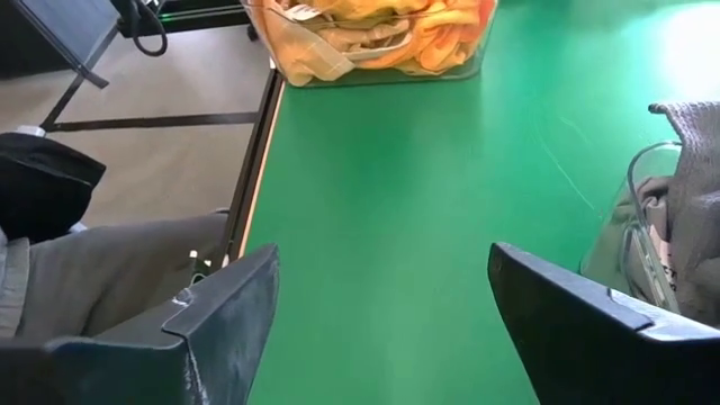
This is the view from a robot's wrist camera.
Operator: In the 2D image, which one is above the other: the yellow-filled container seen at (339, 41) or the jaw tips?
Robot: the yellow-filled container seen at (339, 41)
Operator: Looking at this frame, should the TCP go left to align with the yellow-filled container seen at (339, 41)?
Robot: yes
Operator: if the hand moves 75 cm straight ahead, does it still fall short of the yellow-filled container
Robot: no
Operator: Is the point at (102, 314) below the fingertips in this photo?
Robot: yes
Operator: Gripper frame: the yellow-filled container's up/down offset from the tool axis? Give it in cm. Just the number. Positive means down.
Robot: -8
